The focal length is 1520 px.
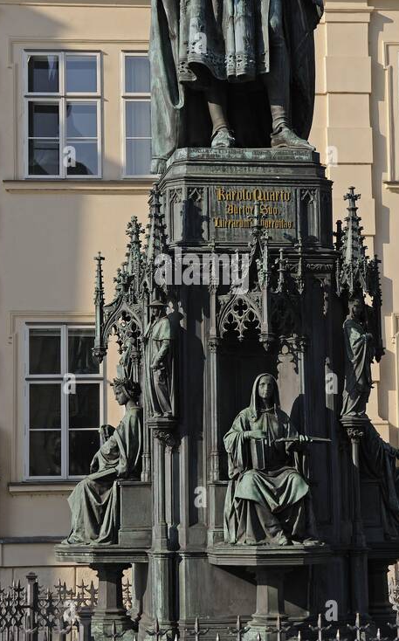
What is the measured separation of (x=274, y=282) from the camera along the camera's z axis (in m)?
9.62

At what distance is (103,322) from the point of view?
10908 millimetres

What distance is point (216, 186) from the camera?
32.5ft

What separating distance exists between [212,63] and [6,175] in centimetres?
1148

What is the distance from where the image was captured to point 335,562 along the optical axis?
9.70m

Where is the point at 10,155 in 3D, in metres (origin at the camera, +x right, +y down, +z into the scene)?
(-2.66, -2.32, 21.40)

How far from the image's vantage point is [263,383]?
9.43 meters

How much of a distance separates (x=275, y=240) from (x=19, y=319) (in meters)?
11.7

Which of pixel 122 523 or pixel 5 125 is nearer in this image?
pixel 122 523

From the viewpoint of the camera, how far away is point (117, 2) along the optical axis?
21788 millimetres

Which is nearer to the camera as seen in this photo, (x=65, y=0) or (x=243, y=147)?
(x=243, y=147)

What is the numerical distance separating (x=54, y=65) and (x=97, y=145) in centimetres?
134

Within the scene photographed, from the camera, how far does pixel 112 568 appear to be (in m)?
10.3

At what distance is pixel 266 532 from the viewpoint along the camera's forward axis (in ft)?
30.2

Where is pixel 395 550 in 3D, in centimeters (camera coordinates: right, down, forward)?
(130, 153, 1009)

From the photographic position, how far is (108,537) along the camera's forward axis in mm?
10244

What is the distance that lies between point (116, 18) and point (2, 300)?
438cm

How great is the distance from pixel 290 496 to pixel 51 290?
485 inches

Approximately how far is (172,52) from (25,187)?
35.9 ft

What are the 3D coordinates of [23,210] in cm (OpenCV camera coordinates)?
(-248, -155, 2132)
